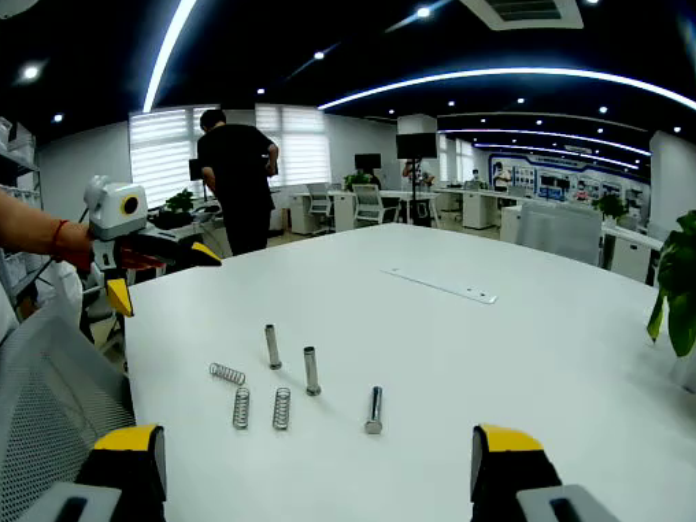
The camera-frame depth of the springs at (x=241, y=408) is 0.262m.
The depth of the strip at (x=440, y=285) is 0.601m.
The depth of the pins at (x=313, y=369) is 0.283m.
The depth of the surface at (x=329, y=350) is 0.381m.
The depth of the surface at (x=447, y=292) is 0.567m.
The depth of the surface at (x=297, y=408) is 0.270m.
